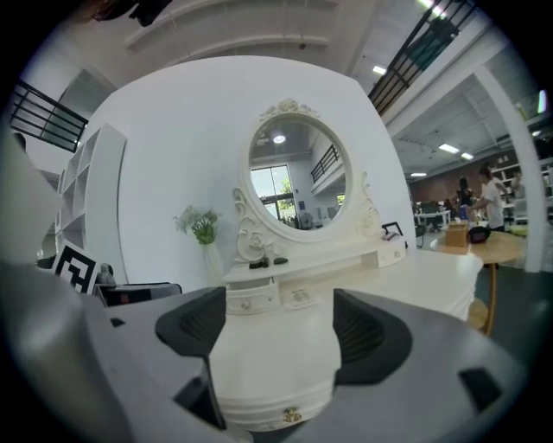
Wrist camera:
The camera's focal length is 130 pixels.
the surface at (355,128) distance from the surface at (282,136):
42.7 centimetres.
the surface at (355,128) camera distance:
57.9 centimetres.
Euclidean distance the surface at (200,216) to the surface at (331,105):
89.8 centimetres.
